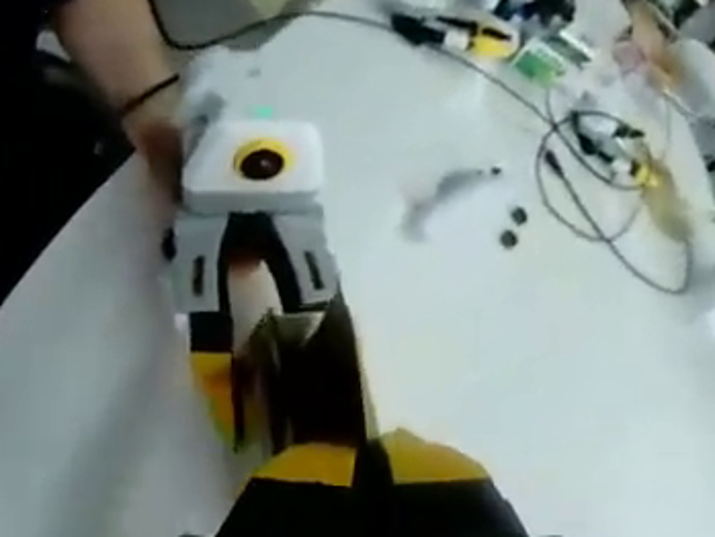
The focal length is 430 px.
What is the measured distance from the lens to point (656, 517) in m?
0.38

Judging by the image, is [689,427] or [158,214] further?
[689,427]

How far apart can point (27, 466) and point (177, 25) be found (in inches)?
41.59

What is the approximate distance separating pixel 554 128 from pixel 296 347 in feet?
2.14

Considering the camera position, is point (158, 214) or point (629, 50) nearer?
point (158, 214)

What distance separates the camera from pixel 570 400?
0.40 m

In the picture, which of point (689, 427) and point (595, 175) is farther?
point (595, 175)

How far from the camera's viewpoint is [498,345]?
0.39m

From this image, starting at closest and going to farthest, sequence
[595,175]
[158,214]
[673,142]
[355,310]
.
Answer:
[158,214]
[355,310]
[595,175]
[673,142]

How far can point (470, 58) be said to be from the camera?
0.62 metres

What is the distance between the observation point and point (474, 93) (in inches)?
22.68

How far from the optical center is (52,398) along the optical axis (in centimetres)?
21.8

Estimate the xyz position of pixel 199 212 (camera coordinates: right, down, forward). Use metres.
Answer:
(-0.087, -0.030, 0.227)

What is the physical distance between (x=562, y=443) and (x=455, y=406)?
0.14 meters

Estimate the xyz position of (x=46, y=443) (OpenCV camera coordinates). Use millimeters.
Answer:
(-194, 113, 204)

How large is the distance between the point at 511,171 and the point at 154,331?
453 mm

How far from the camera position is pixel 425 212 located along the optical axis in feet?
1.38

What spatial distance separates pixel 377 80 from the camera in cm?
49.0

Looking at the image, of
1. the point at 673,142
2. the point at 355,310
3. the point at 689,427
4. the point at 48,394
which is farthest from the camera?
the point at 673,142

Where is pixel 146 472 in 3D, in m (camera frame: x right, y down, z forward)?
(-0.131, 0.129, 0.227)

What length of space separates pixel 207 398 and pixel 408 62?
19.91 inches

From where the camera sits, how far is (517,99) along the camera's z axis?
0.63 meters

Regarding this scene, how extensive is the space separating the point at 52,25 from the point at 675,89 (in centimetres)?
151.8
